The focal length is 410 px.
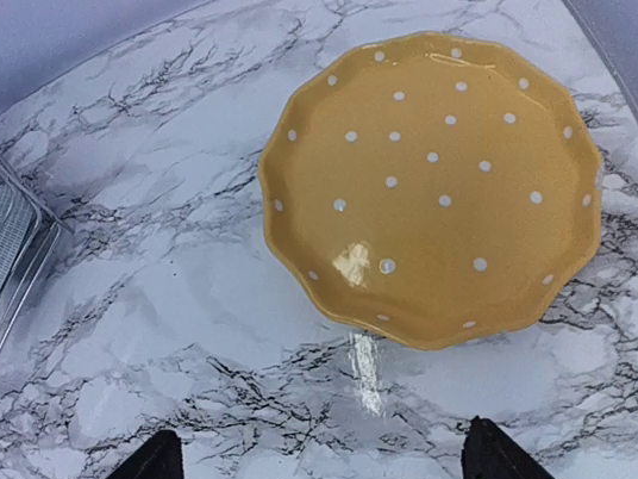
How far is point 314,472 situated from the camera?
19.5cm

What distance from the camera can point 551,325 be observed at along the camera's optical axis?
0.619 ft

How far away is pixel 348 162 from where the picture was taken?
238mm

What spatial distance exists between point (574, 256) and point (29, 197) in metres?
0.35

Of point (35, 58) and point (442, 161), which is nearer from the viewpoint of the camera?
point (442, 161)

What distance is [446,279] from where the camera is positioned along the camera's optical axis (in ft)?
0.67

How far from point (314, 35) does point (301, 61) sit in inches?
1.16

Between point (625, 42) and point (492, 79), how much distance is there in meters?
0.14

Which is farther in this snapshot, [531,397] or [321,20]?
[321,20]

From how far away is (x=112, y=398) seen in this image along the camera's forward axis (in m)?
0.24

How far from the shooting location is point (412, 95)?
0.795 feet

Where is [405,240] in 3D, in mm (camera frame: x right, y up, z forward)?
(46, 0, 215)

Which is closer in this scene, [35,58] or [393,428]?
[393,428]

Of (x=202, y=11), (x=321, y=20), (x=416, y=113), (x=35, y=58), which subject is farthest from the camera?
(x=35, y=58)

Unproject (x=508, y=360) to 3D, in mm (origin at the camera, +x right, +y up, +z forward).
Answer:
(98, -62, 189)

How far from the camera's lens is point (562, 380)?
0.18 meters

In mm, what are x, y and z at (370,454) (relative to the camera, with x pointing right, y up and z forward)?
(27, -111, 191)

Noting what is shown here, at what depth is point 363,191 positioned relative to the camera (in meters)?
0.23

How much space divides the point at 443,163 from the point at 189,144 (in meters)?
0.18

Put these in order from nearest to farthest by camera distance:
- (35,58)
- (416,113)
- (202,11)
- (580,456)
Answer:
(580,456) < (416,113) < (202,11) < (35,58)

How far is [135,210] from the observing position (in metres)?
0.28

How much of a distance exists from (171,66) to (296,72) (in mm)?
128

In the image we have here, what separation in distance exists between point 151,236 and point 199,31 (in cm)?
20.4
